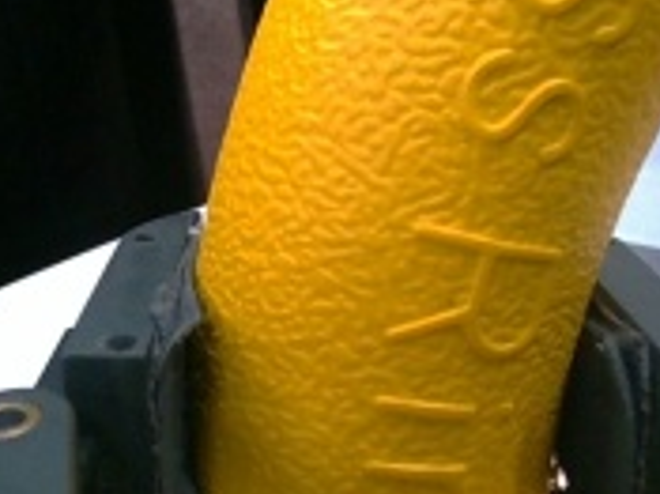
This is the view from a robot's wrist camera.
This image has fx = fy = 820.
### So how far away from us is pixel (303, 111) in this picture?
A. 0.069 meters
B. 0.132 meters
A.

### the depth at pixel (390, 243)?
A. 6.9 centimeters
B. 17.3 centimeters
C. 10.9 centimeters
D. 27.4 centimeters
A.

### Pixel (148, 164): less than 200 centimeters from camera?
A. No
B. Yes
B.

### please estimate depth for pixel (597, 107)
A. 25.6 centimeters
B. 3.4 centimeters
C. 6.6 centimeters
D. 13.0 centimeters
C.

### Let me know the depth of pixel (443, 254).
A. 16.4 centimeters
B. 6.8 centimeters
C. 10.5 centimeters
B.

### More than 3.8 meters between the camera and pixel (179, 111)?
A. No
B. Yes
A.

